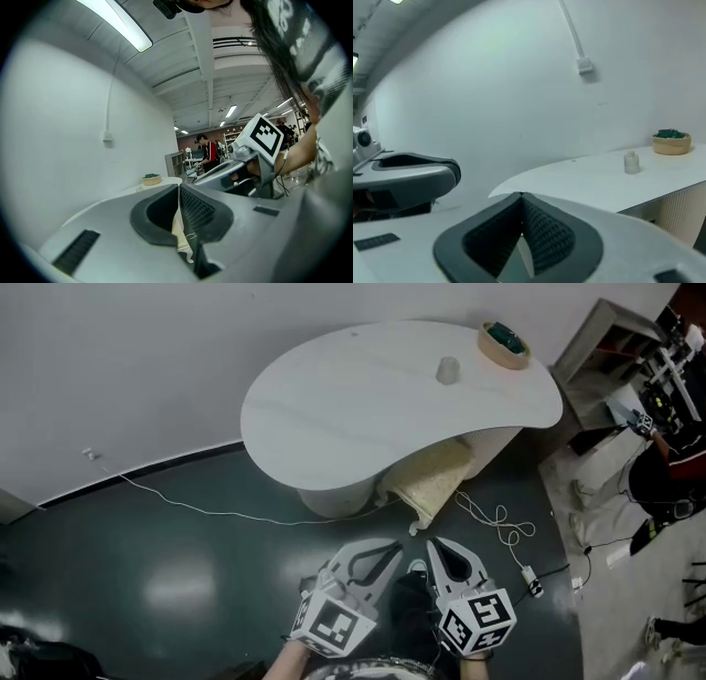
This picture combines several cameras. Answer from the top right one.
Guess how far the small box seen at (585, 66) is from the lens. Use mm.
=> 768 mm
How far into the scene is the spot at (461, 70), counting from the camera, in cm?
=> 101.4 cm
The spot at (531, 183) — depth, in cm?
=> 73.7 cm
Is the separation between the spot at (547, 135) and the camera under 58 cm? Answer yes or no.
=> No
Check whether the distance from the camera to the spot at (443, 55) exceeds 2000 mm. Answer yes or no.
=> No
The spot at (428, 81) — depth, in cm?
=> 112.8 cm
